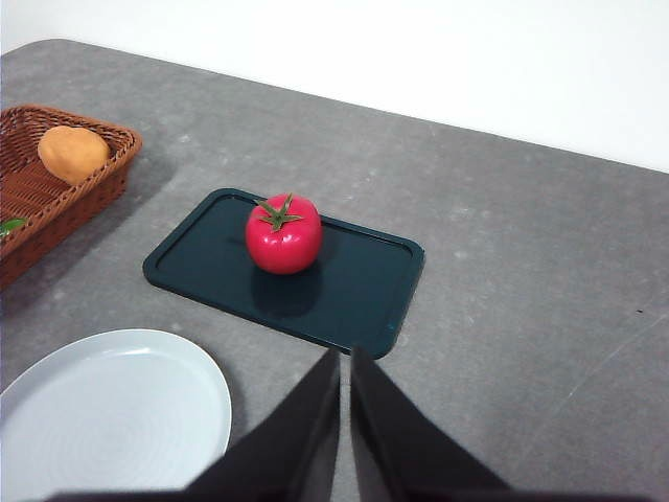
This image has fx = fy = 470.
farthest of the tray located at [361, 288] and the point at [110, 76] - The point at [110, 76].
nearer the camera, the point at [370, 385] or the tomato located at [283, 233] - The point at [370, 385].
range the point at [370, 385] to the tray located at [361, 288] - 15.3 inches.
